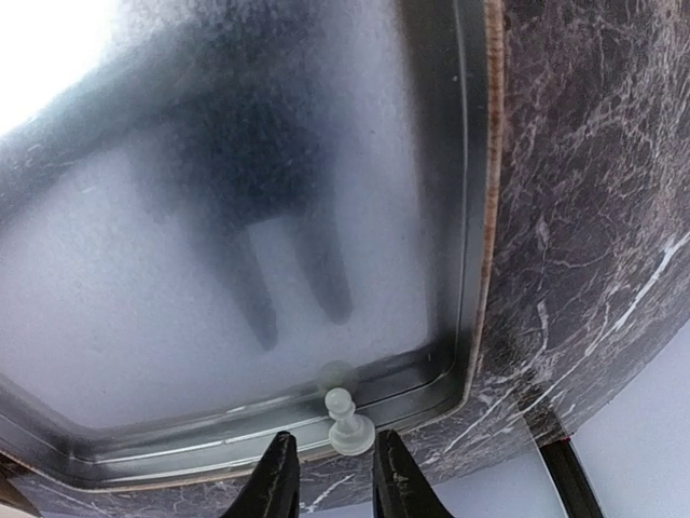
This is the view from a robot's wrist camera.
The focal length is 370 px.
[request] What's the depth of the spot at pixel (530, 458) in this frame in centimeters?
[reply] 38.2
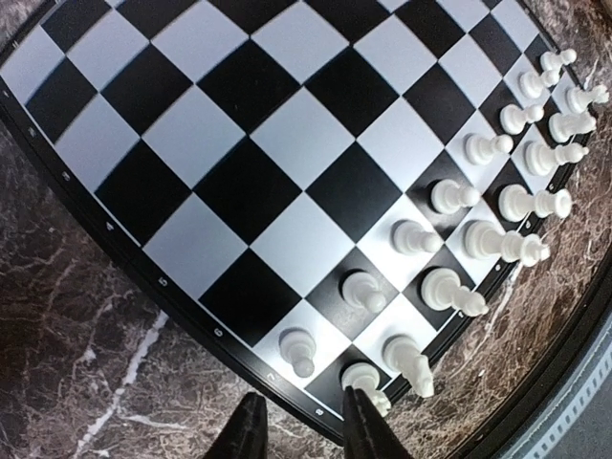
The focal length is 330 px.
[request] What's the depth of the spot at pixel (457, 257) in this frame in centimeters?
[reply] 14.5
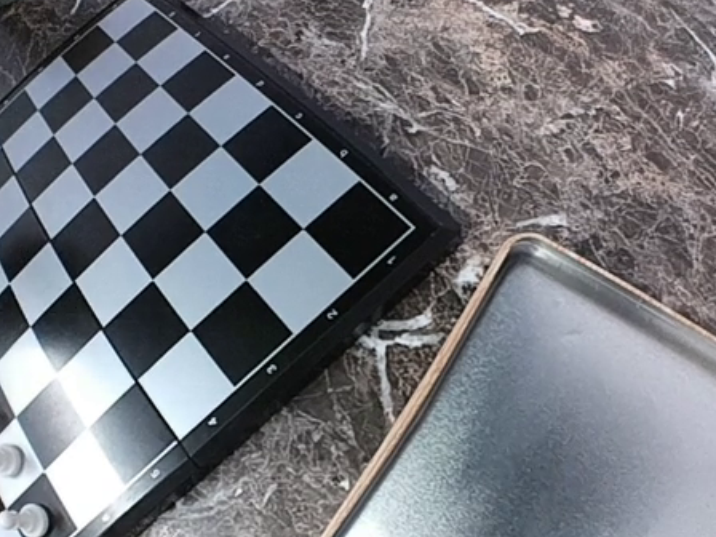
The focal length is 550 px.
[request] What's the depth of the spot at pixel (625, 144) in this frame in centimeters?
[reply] 23.8
